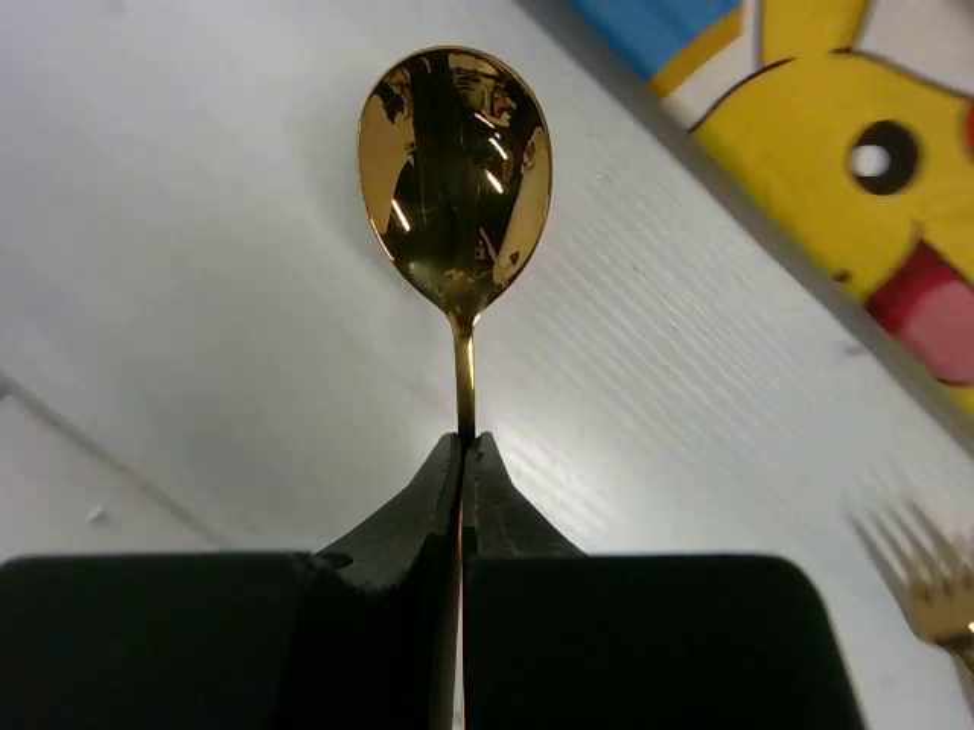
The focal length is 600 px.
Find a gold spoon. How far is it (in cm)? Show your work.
Pixel: (452, 160)
Endpoints: (379, 241), (537, 241)
Span in the image = 537 − 379 = 158 px
Physical span ≈ 3.3 cm
Depth = focal length × physical span ÷ span in the image = 600 × 3.3 ÷ 158 = 12.5 cm
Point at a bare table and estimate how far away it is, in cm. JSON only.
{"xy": [183, 274], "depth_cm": 18.0}
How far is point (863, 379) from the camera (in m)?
0.174
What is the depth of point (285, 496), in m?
0.200
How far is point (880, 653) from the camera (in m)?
0.202
